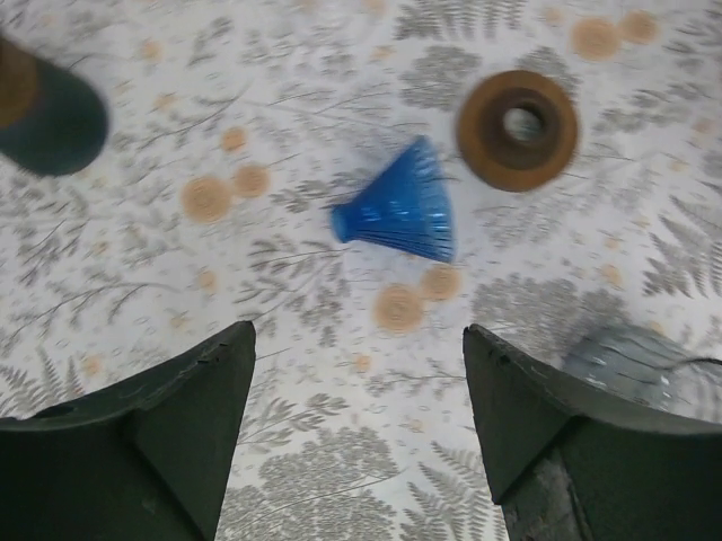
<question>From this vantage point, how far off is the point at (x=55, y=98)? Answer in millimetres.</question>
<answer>About 309 millimetres</answer>
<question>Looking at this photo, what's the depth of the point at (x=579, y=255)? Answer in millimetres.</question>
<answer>About 363 millimetres</answer>
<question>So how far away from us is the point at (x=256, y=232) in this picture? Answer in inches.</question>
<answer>About 14.2 inches</answer>
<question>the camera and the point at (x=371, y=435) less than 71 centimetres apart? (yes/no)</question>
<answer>Yes</answer>
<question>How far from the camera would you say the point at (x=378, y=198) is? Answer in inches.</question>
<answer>About 12.5 inches</answer>
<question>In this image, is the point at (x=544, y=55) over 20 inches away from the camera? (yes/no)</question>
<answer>No</answer>
